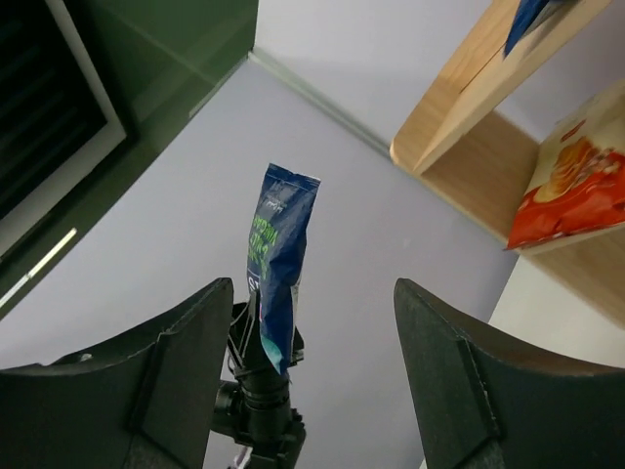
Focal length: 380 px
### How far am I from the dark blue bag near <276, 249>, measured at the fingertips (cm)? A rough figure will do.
19

